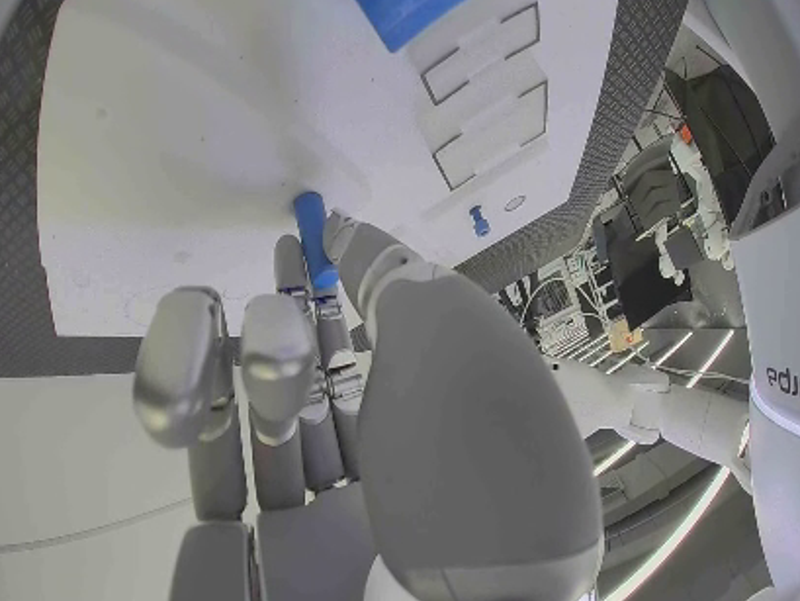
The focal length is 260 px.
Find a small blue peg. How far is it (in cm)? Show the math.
Location: (313, 237)
Edges: (305, 192), (326, 289)
Apparent size = √((326 - 305)² + (289 - 192)²) = 99 px
Physical size ≈ 4.8 cm
Depth = focal length · physical size / apparent size = 260 · 4.8 / 99 = 12.6 cm
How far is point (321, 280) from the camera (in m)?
0.126
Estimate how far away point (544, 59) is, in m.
0.103
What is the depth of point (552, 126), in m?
0.153
